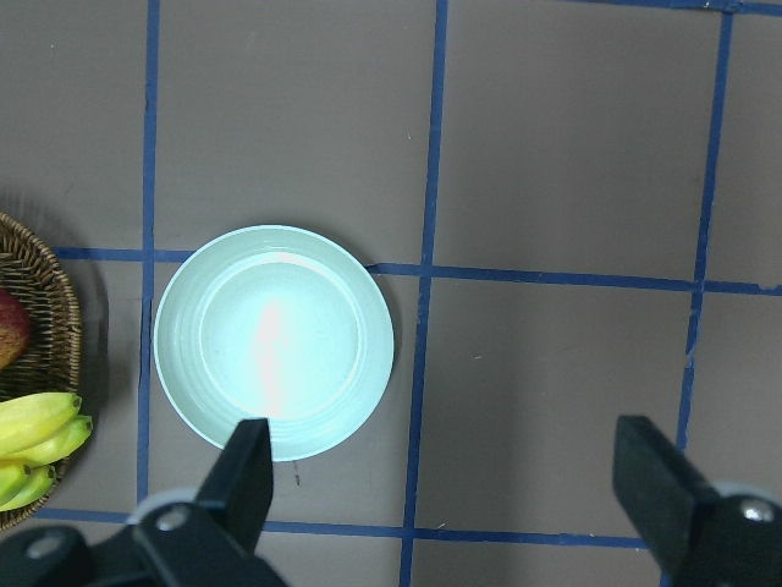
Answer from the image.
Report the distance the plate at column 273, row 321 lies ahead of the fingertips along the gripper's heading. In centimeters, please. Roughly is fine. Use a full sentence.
Measured along the approach axis, the fingertips are short of the plate at column 273, row 321 by 33 centimeters.
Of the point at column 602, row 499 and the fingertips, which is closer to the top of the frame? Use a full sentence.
The fingertips are closer to the top edge than the point at column 602, row 499.
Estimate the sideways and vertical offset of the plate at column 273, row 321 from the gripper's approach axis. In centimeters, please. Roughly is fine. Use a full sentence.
The sideways and vertical offset from the gripper's axis to the plate at column 273, row 321 is 13 centimeters left and 6 centimeters down.
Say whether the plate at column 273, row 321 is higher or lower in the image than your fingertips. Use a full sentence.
In the image, the plate at column 273, row 321 appears higher than the fingertips.
